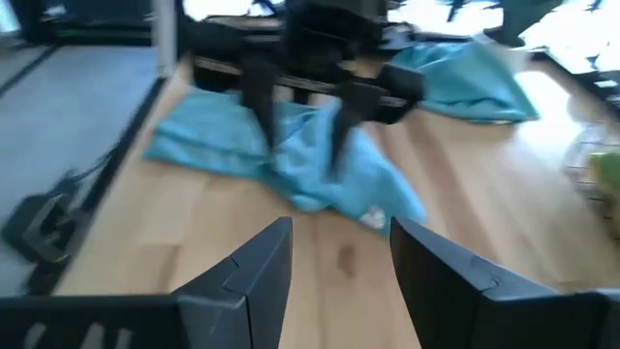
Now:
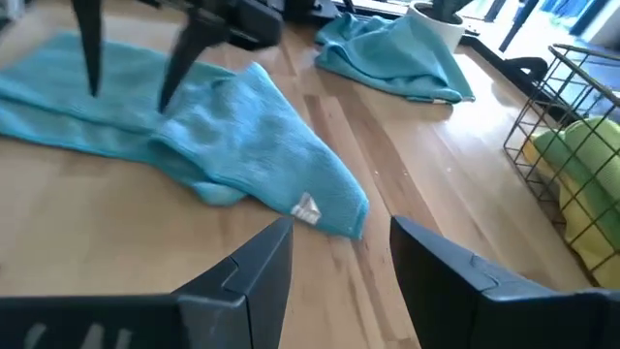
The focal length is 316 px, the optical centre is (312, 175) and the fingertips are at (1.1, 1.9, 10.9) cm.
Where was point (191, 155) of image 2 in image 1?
[288, 175]
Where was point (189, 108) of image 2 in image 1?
[287, 138]
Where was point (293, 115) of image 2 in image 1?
[365, 141]
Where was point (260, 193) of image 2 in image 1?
[337, 204]
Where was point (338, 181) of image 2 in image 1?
[398, 195]
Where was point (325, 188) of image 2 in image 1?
[388, 201]
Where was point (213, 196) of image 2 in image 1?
[305, 205]
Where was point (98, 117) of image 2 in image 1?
[226, 147]
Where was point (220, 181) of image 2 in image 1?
[309, 194]
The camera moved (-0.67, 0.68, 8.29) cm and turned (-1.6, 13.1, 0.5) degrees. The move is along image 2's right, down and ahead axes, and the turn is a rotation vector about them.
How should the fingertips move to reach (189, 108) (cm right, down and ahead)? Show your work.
Match in image 1: (287, 138)
Lens distortion: small
Without the rotation = (287, 138) rotated by (1.6, -13.1, -0.5) degrees = (211, 128)
Shift in x = 211 - 189 = 22 px
Pixels from centre = 211 - 312 = -101 px
Depth = (focal length * move right - pixels from centre * move ahead) / shift = (316 * (-0.67) - (-101) * 8.29) / 22 = (-211.72 - (-837.29)) / 22 = 625.57 / 22 = 28.4 cm
Right of the camera ~ -11.2 cm
Down from the camera ~ -6.1 cm
From the fingertips = (right, down, depth) - fingertips = (-11.2, -6.1, 28.4) - (1.1, 1.9, 10.9) = (-12.3, -8.0, 17.5) cm
Would closing now pinch that exact spot? no
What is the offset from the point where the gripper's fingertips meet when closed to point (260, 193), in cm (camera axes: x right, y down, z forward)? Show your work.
Match in image 1: (337, 204)
Lens distortion: small
Without the rotation = (337, 204) rotated by (1.6, -13.1, -0.5) degrees = (265, 195)
Shift in x = 265 - 260 = 5 px, too small to triangulate
Depth by eye ~ 25.3 cm
Right of the camera = (x - centre x) * depth / focal length = (260 - 312) * 25.3 / 316 = -4.2 cm
Down from the camera = (y - centre y) * depth / focal length = (193 - 175) * 25.3 / 316 = 1.4 cm
From the fingertips = (right, down, depth) - fingertips = (-4.2, 1.4, 25.3) - (1.1, 1.9, 10.9) = (-5.3, -0.5, 14.4) cm
Would closing now pinch that exact spot? no
